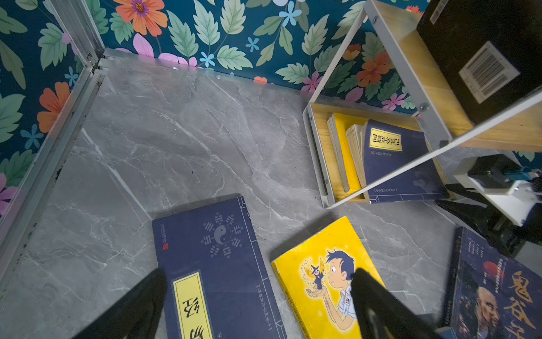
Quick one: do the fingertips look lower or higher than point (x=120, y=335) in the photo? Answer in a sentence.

In the photo, the fingertips appear higher than point (x=120, y=335).

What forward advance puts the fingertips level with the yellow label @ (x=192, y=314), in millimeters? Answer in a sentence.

Moving straight along its axis, the tool tip reaches the level of the yellow label @ (x=192, y=314) after 65 millimeters.

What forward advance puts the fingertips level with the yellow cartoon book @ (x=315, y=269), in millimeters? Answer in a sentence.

Moving straight along its axis, the tool tip reaches the level of the yellow cartoon book @ (x=315, y=269) after 127 millimeters.

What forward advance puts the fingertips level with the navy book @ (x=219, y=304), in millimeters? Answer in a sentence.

Moving straight along its axis, the tool tip reaches the level of the navy book @ (x=219, y=304) after 78 millimeters.

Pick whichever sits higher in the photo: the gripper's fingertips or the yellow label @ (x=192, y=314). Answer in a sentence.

In the photo, the gripper's fingertips appear higher than the yellow label @ (x=192, y=314).

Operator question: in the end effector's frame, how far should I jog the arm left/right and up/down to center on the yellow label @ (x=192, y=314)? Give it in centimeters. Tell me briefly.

It's 7.5 centimeters to the left and 14.8 centimeters down.

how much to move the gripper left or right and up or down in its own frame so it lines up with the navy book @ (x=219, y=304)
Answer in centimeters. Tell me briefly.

Go 4.8 centimeters to the left and 15.2 centimeters down.

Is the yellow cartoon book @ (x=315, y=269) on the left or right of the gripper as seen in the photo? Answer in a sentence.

In the photo, the yellow cartoon book @ (x=315, y=269) is found to the right of the gripper.

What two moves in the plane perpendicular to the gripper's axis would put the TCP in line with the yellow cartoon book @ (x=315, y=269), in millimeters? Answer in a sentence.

Move the gripper 84 millimeters to the right and 158 millimeters down.

